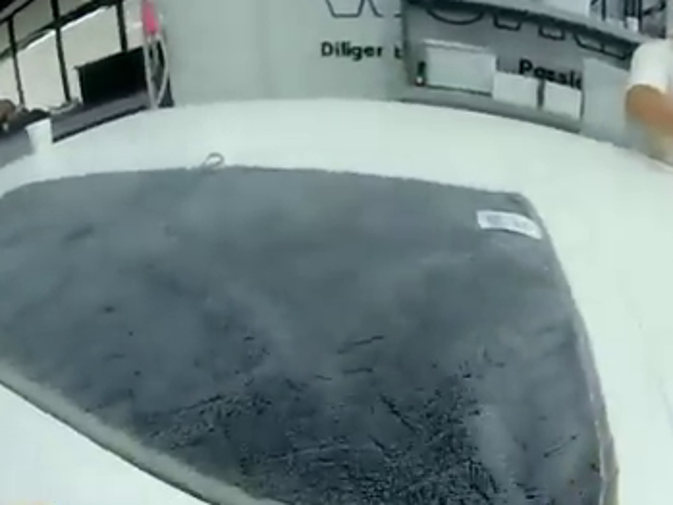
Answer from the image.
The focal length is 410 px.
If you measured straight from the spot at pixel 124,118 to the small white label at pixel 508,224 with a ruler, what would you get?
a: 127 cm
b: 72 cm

a

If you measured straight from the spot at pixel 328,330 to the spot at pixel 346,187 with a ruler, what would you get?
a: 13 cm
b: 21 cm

b

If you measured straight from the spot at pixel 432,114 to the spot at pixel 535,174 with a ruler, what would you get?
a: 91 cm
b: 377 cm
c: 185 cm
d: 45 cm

d

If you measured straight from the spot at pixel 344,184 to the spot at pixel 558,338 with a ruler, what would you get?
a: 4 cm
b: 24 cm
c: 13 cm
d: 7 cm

b

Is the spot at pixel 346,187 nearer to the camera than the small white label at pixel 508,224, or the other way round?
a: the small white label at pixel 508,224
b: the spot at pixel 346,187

a

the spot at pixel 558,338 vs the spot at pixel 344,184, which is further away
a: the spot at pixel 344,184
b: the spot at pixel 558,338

a

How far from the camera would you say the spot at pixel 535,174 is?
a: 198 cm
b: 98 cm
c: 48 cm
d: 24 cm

c

